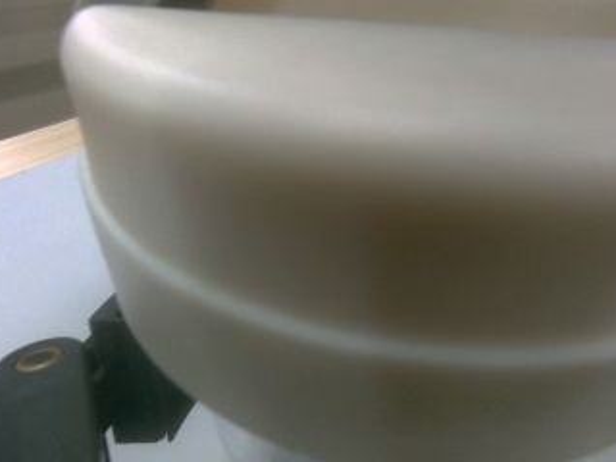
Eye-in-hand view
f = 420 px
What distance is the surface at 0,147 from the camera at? 0.319 metres
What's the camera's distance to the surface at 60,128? 0.345 metres
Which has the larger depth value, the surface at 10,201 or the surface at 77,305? the surface at 10,201
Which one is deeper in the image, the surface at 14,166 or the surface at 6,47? the surface at 6,47
